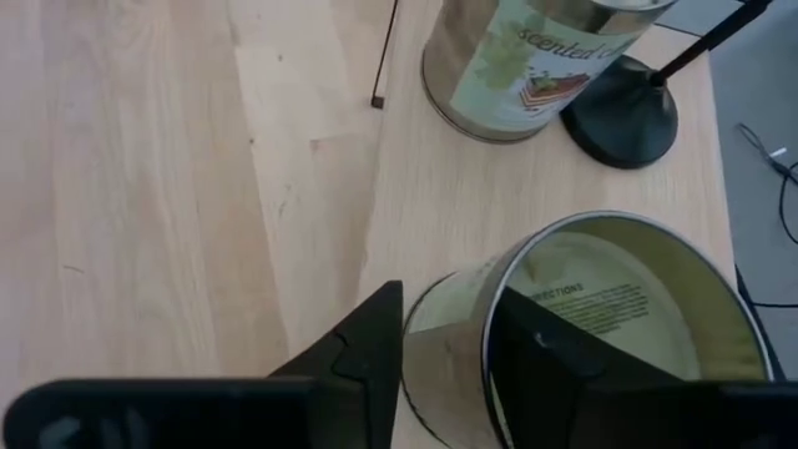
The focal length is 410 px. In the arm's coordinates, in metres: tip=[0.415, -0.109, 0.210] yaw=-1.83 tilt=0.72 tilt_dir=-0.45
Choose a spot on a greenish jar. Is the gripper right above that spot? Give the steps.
Greenish jar: at (600, 312)
Going straight down, the gripper lands at: (366, 343)
Offset right in the picture ≈ 0.061 m
Offset up in the picture ≈ 0.000 m
Picture right, in the arm's axes = (cos(yaw), sin(yaw)) = (cos(-1.83), sin(-1.83)) = (-0.256, -0.967)
Picture up, in the arm's axes = (-sin(yaw), cos(yaw)) = (0.967, -0.256)
Move = offset right * picture right + offset up * picture up = 0.061 * (-0.256, -0.967) + 0.000 * (0.967, -0.256) = (-0.016, -0.059) m
Target = tip + move = (0.415, -0.109) + (-0.016, -0.059) = (0.399, -0.168) m
Distance to move = sqrt((-0.016)^2 + (-0.059)^2) = 0.061 m
Lined up (within 0.02 m)? 0.061 >= 0.02, so no
